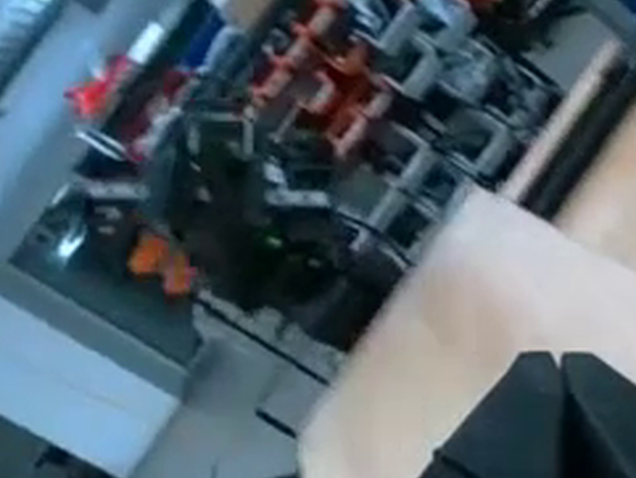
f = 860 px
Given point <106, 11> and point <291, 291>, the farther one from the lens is point <106, 11>.
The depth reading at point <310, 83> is two hundred fifty-nine centimetres.
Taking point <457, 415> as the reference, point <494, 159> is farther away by two hundred twenty-two centimetres.
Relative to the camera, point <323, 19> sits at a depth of two hundred fifty-four centimetres.
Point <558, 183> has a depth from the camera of seventy-nine centimetres.
